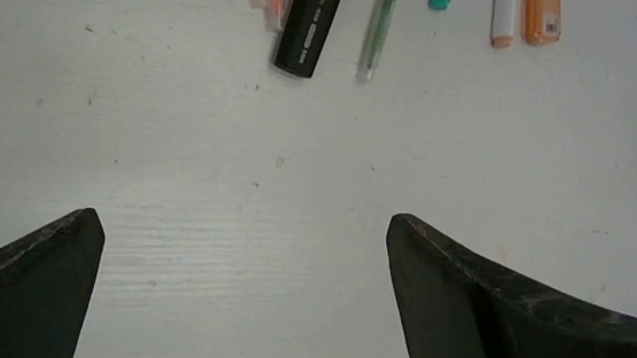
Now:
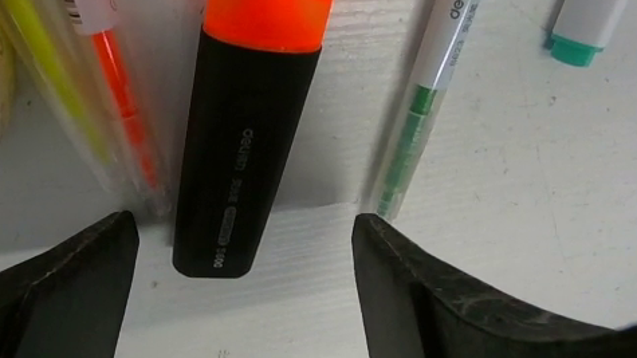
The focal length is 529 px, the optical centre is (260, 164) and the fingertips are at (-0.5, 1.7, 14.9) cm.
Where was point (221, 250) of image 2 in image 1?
[305, 51]
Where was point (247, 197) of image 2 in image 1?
[321, 20]
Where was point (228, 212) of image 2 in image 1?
[312, 27]
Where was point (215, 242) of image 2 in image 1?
[302, 45]
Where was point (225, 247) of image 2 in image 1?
[307, 49]
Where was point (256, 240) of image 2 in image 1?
[320, 53]
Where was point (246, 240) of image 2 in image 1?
[316, 50]
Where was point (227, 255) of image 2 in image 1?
[306, 55]
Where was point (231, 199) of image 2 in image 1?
[314, 19]
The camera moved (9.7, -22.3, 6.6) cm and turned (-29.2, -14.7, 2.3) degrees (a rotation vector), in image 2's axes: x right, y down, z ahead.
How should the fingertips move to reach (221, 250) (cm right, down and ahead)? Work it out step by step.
In image 1: (305, 51)
Lens distortion: small
With the camera's turn undone = (305, 51) rotated by (29.2, 14.7, -2.3) degrees = (476, -331)
Shift in y = -331 - 250 = -581 px
Pixels from centre = -331 - 164 = -495 px
Depth = (focal length * move down - pixels from centre * move ahead) / shift = (529 * (-22.3) - (-495) * 6.6) / (-581) = (-11796.7 - (-3267)) / (-581) = -8529.7 / (-581) = 14.7 cm
Right of the camera = (x - centre x) * depth / focal length = (221 - 260) * 14.7 / 529 = -1.1 cm
Down from the camera = (y - centre y) * depth / focal length = (250 - 164) * 14.7 / 529 = 2.4 cm
From the fingertips = (right, down, depth) - fingertips = (-1.1, 2.4, 14.7) - (-0.5, 1.7, 14.9) = (-0.6, 0.7, -0.2) cm
If I closed now, would that point be between the fingertips? yes
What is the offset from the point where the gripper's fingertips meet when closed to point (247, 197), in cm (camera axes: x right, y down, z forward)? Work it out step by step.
In image 1: (321, 20)
Lens distortion: small
With the camera's turn undone = (321, 20) rotated by (29.2, 14.7, -2.3) degrees = (505, -396)
Shift in y = -396 - 197 = -593 px
Pixels from centre = -396 - 164 = -560 px
Depth = (focal length * move down - pixels from centre * move ahead) / shift = (529 * (-22.3) - (-560) * 6.6) / (-593) = (-11796.7 - (-3696)) / (-593) = -8100.7 / (-593) = 13.7 cm
Right of the camera = (x - centre x) * depth / focal length = (247 - 260) * 13.7 / 529 = -0.3 cm
Down from the camera = (y - centre y) * depth / focal length = (197 - 164) * 13.7 / 529 = 0.9 cm
From the fingertips = (right, down, depth) - fingertips = (-0.3, 0.9, 13.7) - (-0.5, 1.7, 14.9) = (0.2, -0.8, -1.2) cm
If I closed now, would that point be between the fingertips? maybe
